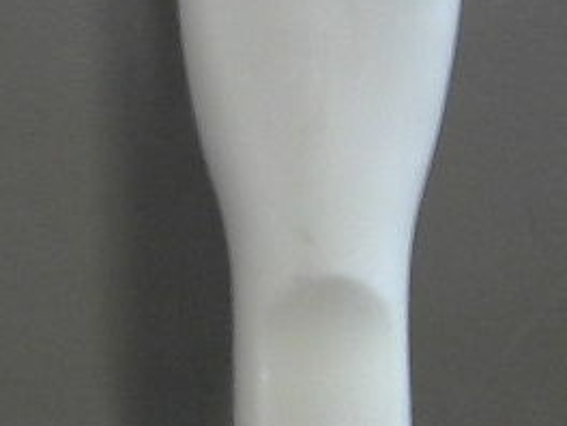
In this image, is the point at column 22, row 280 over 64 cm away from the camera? Nope
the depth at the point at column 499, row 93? 29.4 cm
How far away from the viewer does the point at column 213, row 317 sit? 30.0 cm
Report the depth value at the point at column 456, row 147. 29.6 cm
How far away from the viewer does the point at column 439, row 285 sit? 30.4 cm
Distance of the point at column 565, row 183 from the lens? 30.1 cm
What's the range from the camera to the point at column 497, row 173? 29.9 cm
